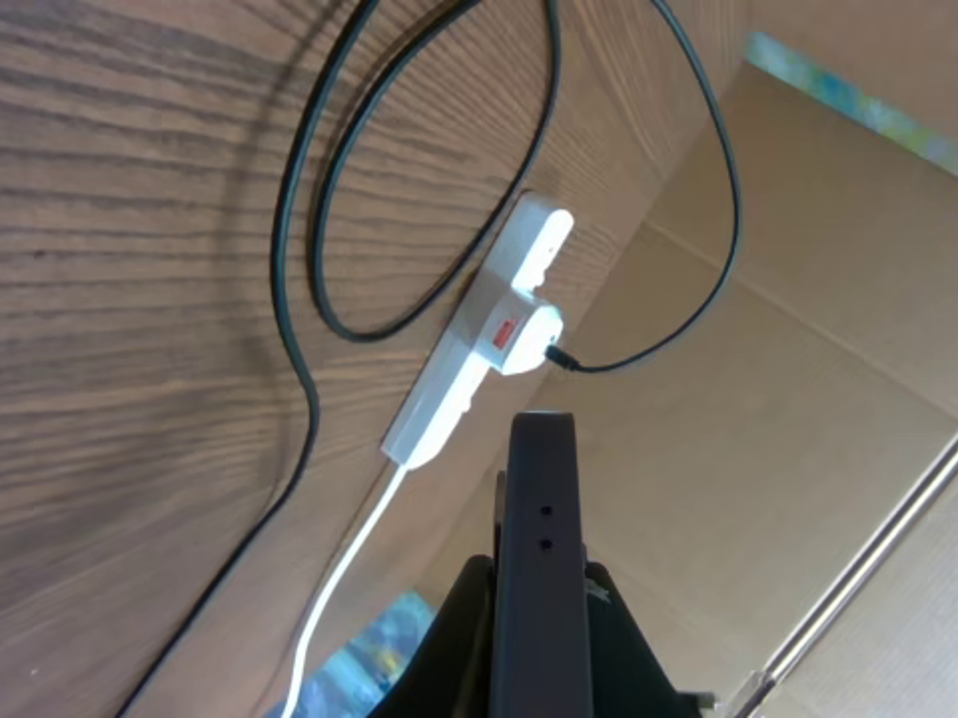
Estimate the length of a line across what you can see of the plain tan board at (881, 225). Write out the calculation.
Real size ≈ 20.4 cm
Endpoints: (821, 328), (920, 160)
Size in the image = sqrt((920 - 821)^2 + (328 - 160)^2) = 195 px
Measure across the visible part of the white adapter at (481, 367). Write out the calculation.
Real size ≈ 20.0 cm
Endpoints: (430, 460), (569, 213)
Size in the image = sqrt((569 - 430)^2 + (460 - 213)^2) = 283 px
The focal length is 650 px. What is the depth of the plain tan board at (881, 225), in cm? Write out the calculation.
Depth = focal length * real size / size in the image = 650 * 20.4 / 195 = 68.0 cm
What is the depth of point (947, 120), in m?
0.59
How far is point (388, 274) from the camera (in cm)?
31.6
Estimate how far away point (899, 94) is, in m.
0.60
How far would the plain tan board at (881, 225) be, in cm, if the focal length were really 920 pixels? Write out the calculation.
Depth = focal length * real size / size in the image = 920 * 20.4 / 195 = 96.2 cm
